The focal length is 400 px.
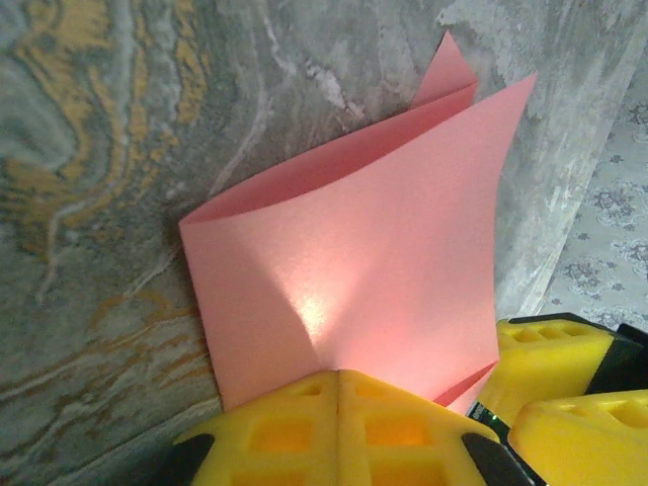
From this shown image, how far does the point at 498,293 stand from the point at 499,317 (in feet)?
0.177

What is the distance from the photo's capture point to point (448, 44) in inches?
3.36

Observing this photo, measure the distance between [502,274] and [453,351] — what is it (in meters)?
0.126

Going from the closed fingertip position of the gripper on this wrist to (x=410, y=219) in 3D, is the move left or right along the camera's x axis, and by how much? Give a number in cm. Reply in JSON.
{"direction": "right", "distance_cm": 1.7}

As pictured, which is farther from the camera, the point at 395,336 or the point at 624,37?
the point at 624,37

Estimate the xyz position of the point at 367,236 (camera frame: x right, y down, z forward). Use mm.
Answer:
(8, -1, 79)

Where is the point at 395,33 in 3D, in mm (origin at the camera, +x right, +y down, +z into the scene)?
(12, -37, 70)

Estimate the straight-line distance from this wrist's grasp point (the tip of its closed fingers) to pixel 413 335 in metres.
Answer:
0.030

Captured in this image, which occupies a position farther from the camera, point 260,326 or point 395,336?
point 395,336

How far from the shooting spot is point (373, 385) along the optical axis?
0.264 feet

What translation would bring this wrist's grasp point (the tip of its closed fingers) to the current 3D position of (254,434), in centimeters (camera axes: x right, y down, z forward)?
(-1.4, -0.2, -2.4)

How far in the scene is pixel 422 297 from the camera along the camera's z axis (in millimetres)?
107

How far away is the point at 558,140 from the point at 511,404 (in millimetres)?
154

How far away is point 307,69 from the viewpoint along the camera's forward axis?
2.22 inches

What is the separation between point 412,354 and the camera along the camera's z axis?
4.52 inches

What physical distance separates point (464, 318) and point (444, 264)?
0.029 metres

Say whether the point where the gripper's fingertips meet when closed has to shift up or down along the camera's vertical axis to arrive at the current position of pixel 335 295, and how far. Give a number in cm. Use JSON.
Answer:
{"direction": "up", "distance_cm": 2.5}

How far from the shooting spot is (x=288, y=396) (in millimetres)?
76

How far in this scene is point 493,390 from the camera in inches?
5.97

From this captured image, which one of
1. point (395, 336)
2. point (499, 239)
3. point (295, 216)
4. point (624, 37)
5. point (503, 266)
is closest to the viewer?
point (295, 216)

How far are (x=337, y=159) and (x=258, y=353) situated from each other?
0.117 ft

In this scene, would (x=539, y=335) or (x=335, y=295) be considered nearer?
(x=335, y=295)

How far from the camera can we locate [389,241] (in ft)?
0.282

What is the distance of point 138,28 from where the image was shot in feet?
0.123

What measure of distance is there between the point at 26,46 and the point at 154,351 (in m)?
0.037

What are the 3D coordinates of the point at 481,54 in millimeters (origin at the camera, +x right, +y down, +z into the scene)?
(39, -49, 101)

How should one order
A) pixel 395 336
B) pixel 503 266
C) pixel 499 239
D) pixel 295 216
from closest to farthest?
pixel 295 216
pixel 395 336
pixel 499 239
pixel 503 266
